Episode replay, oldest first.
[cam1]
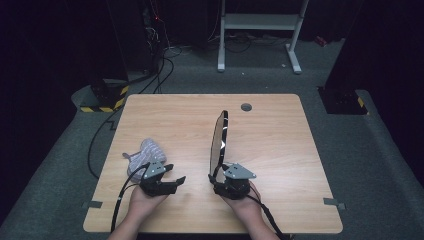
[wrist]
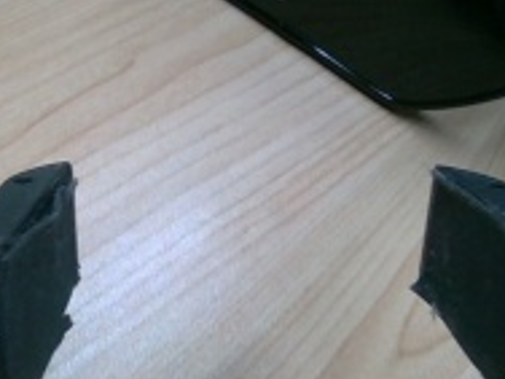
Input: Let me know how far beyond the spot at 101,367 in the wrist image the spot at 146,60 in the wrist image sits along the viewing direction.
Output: Roughly 6.8 cm
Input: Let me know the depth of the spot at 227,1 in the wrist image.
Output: Roughly 23.3 cm
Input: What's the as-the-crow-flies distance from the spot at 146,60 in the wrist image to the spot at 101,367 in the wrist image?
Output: Roughly 11.1 cm
